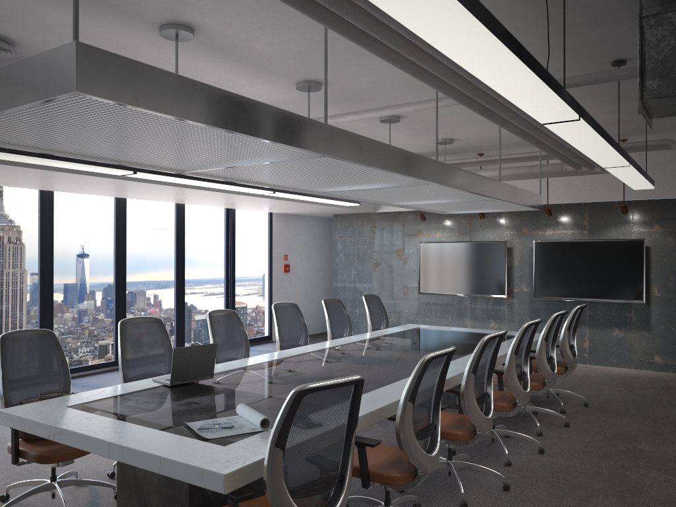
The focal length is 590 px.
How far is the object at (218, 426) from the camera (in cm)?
314.0
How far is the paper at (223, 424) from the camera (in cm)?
322.1
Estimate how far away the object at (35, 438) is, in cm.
397.5
